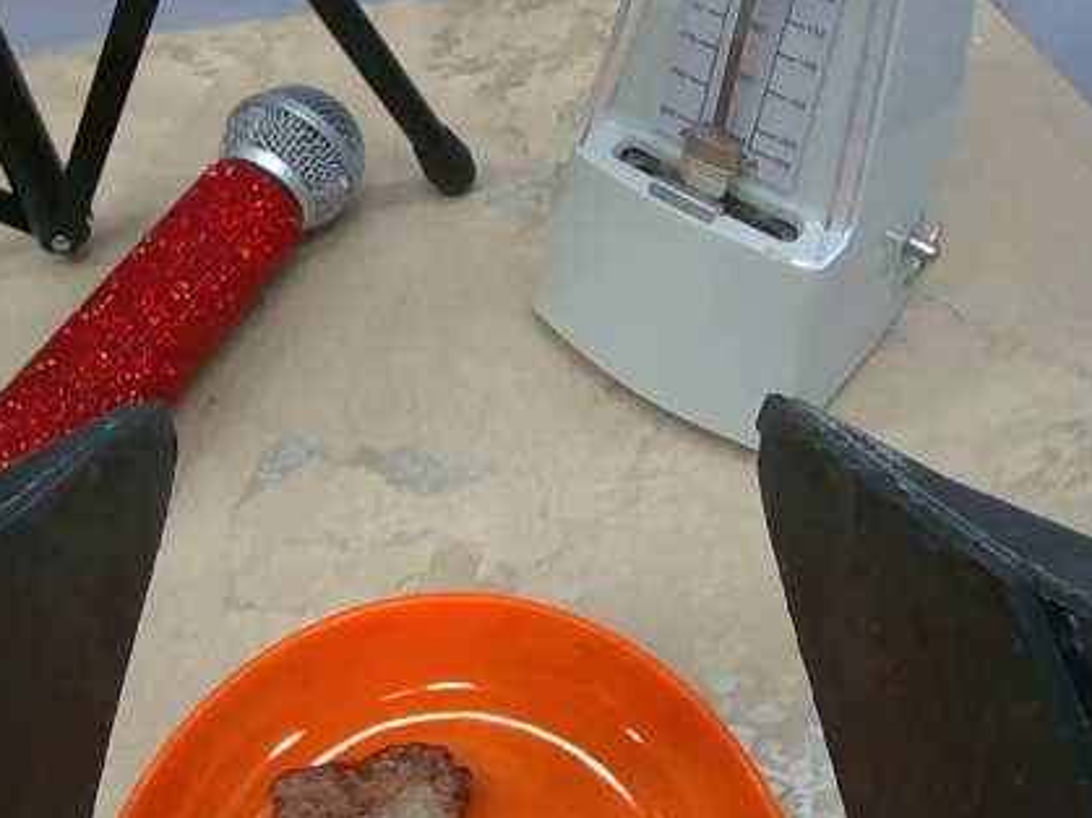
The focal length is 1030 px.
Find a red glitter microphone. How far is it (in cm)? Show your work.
Location: (131, 347)
Edges: (98, 290), (195, 373)
Size in pixels = √((195 − 98)² + (373 − 290)²) = 128 px
Physical size ≈ 3.8 cm
Depth = focal length × physical size / size in pixels = 1030 × 3.8 / 128 = 30.6 cm
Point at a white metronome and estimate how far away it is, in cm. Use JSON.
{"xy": [746, 230], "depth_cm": 26.3}
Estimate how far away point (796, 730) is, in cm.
24.6
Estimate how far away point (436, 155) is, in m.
0.37
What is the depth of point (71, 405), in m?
0.28
